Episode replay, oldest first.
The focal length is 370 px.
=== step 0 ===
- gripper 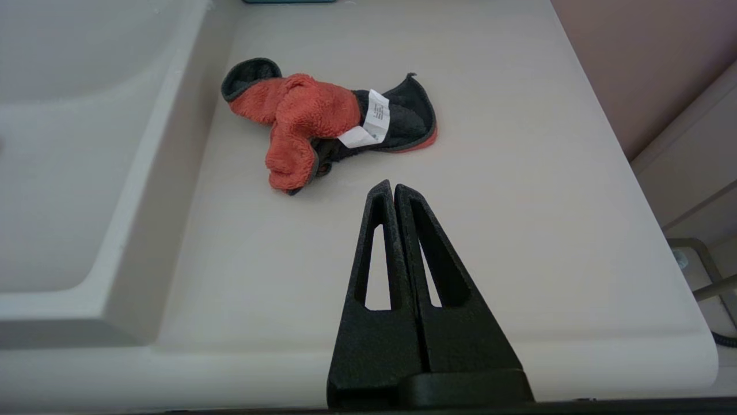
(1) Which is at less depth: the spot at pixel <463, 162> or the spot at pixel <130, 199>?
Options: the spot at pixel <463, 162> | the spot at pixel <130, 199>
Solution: the spot at pixel <130, 199>
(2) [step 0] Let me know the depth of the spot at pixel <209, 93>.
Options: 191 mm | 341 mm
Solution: 341 mm
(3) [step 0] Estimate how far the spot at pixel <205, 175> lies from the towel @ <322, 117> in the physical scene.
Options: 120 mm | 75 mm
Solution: 120 mm
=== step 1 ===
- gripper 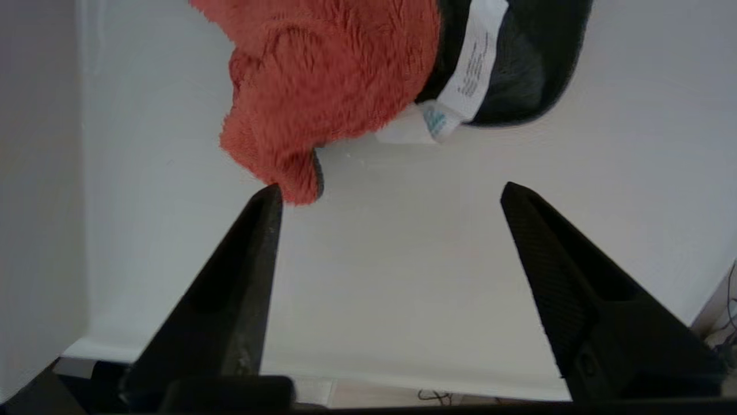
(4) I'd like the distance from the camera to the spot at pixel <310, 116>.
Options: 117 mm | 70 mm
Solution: 117 mm
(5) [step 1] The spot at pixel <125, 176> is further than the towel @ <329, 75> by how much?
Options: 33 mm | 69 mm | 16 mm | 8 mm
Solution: 69 mm
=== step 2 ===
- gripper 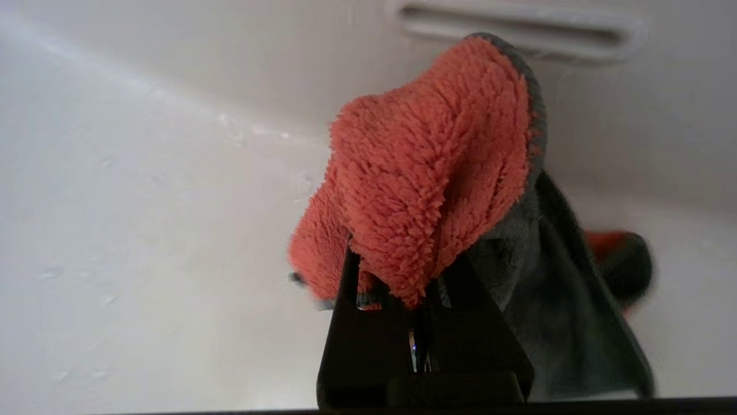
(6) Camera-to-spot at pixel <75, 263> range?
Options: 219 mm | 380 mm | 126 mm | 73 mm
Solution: 219 mm
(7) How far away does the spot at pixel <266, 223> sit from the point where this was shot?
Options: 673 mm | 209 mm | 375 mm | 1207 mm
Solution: 209 mm
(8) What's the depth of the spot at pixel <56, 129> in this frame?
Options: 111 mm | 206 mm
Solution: 206 mm
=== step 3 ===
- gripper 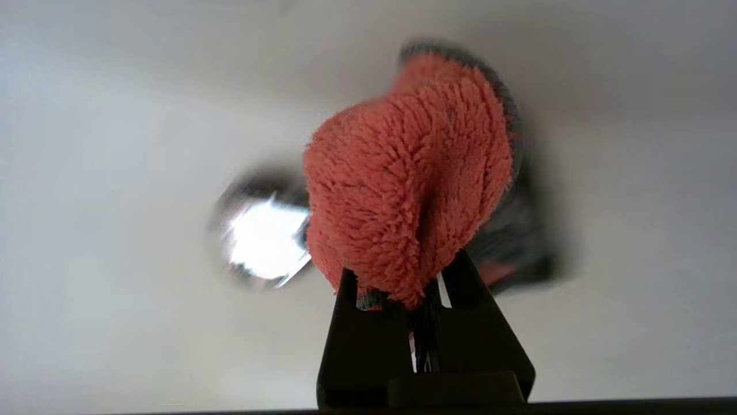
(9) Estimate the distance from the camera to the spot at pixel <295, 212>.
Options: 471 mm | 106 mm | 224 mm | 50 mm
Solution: 224 mm
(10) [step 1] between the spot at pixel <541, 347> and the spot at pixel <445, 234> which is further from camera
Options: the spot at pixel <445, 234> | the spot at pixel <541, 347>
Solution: the spot at pixel <541, 347>
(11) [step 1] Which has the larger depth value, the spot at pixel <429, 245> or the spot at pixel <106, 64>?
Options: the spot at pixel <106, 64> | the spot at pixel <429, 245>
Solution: the spot at pixel <429, 245>
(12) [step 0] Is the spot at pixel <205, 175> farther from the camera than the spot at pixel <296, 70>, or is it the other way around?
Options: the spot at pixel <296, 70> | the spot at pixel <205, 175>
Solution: the spot at pixel <296, 70>
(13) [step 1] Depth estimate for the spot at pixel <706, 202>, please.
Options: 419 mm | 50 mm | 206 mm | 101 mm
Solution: 206 mm
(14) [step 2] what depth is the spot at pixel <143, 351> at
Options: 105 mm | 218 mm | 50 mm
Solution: 218 mm
